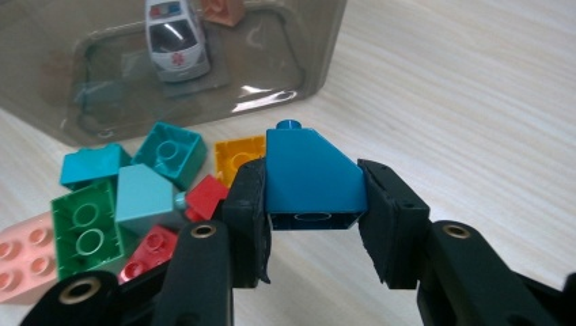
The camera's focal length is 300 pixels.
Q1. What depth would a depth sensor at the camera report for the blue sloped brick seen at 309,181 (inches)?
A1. Around 4 inches

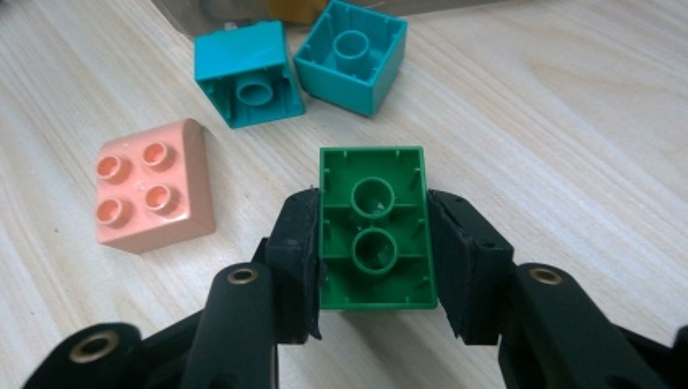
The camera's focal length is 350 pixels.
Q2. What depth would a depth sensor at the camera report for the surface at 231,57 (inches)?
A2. Around 5 inches

